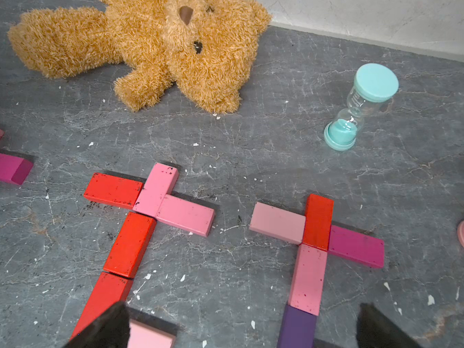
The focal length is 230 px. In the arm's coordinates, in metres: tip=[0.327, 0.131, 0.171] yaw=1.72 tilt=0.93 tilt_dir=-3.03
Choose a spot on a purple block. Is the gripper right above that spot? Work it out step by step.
Purple block: at (294, 343)
Spot straight below the gripper: (239, 309)
Error right in the picture ≈ 0.053 m
Error up in the picture ≈ -0.025 m
Picture right, in the arm's axes = (cos(yaw), sin(yaw)) = (cos(1.72), sin(1.72)) = (-0.149, 0.989)
Picture up, in the arm's axes = (-sin(yaw), cos(yaw)) = (-0.989, -0.149)
Move = error right × picture right + error up × picture up = 0.053 × (-0.149, 0.989) + (-0.025) × (-0.989, -0.149) = (0.017, 0.056) m
Target = tip + move = (0.327, 0.131) + (0.017, 0.056) = (0.344, 0.187) m
Distance to move = √(0.017² + 0.056²) = 0.059 m
Lined up (within 0.02 m)? 0.059 ≥ 0.02, so no
